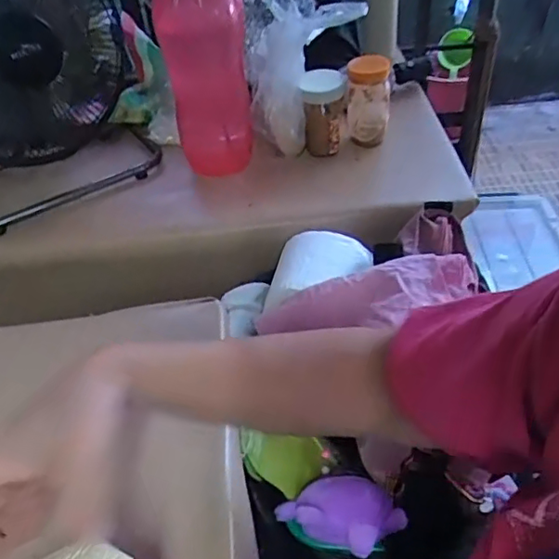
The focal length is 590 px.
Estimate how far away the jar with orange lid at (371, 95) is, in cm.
80.8
